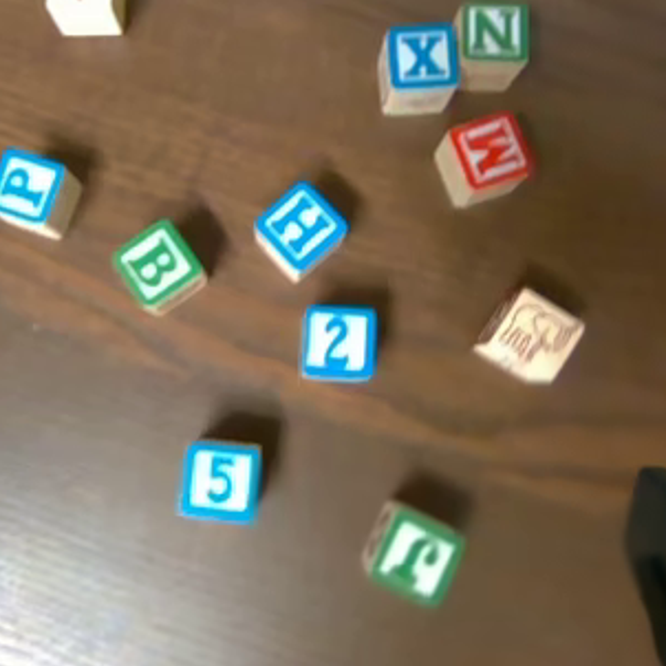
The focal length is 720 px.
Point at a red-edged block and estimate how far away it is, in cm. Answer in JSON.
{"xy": [481, 155], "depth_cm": 31.4}
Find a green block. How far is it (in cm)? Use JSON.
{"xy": [413, 552], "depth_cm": 29.1}
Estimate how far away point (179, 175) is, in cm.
35.0
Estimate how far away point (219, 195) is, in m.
0.35
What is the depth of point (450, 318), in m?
0.33
